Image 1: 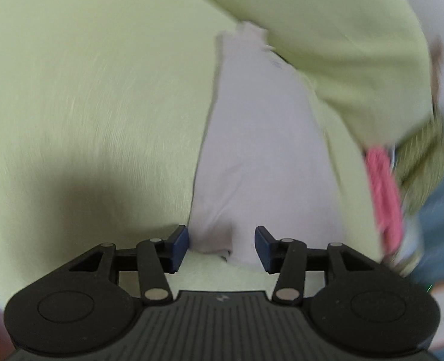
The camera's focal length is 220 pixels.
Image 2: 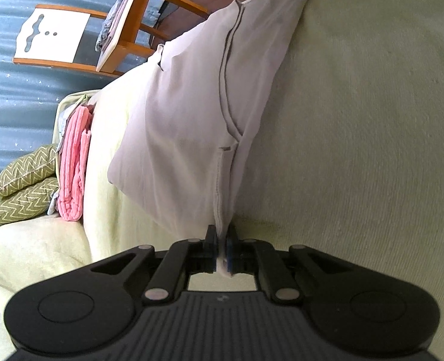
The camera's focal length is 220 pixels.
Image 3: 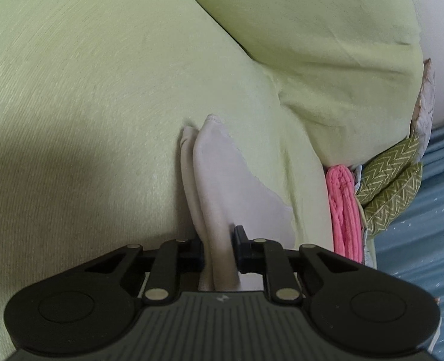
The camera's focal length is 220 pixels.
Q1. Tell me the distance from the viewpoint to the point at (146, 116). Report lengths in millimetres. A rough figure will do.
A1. approximately 161 millimeters

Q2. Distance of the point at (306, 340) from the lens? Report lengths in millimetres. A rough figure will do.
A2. approximately 42 millimeters

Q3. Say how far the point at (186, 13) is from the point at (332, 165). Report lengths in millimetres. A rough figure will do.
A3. approximately 732 millimeters

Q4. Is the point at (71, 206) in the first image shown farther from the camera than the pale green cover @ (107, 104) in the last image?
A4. nope

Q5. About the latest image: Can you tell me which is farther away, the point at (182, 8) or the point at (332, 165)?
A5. the point at (332, 165)

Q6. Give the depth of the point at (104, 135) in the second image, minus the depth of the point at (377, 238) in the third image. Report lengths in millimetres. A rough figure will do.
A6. -545 millimeters

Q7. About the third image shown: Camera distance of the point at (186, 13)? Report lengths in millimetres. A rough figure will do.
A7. approximately 259 millimeters

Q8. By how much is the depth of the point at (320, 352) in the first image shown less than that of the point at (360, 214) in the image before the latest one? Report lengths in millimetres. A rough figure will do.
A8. 61 millimeters

